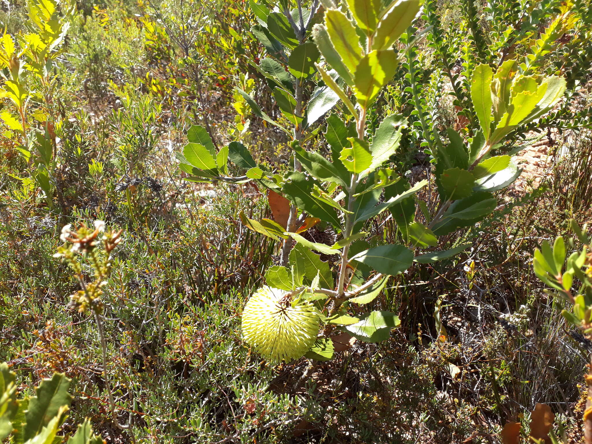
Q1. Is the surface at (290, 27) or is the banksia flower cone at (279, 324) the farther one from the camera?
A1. the surface at (290, 27)

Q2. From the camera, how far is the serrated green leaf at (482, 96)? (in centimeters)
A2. 55.3 cm

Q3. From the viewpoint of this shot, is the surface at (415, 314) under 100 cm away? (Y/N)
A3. Y

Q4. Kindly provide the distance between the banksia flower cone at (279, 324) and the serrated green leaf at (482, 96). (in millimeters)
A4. 322 mm

